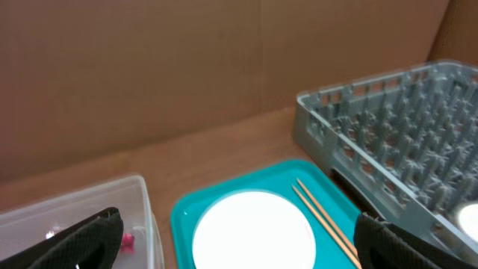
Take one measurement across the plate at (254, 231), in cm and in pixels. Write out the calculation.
True size: about 18.5 cm
Edges: (196, 230), (312, 230)
Apparent size = 312 - 196 = 116 px
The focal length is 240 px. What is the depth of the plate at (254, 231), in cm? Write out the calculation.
Distance from the camera = focal length * true size / apparent size = 240 * 18.5 / 116 = 38.3 cm
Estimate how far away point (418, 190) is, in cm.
43.8
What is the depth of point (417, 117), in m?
0.584
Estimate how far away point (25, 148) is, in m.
0.532
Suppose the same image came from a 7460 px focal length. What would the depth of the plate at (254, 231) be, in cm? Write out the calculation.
Distance from the camera = focal length * true size / apparent size = 7460 * 18.5 / 116 = 1189.7 cm
